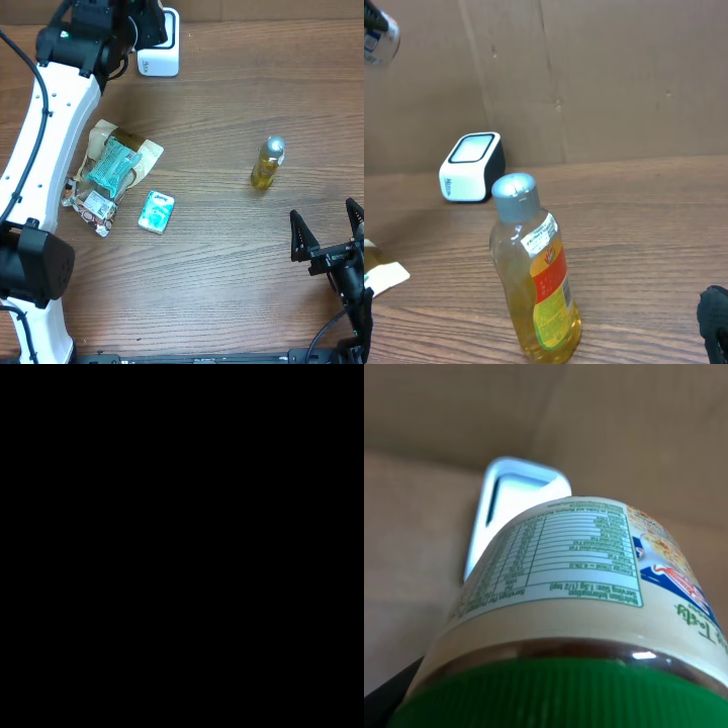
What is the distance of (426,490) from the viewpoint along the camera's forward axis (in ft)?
1.30

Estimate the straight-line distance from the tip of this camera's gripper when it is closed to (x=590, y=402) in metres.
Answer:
0.26

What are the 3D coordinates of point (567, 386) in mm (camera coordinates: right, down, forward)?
(19, -138, 284)

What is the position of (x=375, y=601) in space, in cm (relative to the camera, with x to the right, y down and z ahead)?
(-16.9, 5.5, 34.2)

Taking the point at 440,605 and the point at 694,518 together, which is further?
the point at 694,518

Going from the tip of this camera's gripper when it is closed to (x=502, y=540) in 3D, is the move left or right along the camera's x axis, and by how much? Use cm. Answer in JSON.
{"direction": "left", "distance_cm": 1.9}

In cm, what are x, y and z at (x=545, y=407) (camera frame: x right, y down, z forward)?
(0.0, -12.9, 30.9)

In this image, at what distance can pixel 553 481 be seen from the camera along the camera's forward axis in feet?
1.12

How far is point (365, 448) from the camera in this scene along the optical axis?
1.283 ft

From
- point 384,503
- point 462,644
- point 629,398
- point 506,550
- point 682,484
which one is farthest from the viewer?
point 682,484

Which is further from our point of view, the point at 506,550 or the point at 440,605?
the point at 440,605

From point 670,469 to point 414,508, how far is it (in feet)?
0.98

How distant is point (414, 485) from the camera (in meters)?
0.39

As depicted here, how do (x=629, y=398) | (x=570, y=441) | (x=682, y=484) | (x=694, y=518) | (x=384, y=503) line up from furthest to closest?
(x=694, y=518) → (x=682, y=484) → (x=384, y=503) → (x=570, y=441) → (x=629, y=398)

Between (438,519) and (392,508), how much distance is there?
4.9cm

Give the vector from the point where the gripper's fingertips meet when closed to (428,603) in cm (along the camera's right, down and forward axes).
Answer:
(-12.9, 2.6, 25.8)

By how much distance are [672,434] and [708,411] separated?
4.0 cm

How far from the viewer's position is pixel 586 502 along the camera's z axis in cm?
9.5

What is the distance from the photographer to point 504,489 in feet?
1.07

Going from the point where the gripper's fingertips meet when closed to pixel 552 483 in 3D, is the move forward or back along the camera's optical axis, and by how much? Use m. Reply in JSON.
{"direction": "forward", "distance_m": 0.245}

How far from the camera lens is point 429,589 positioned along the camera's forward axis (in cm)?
35.8

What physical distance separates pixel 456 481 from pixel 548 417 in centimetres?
15.0

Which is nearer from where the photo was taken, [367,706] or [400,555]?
[367,706]

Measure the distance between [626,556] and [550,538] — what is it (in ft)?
0.06

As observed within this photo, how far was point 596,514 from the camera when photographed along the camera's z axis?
88 mm

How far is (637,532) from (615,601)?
0.03 metres

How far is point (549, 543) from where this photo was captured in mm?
78
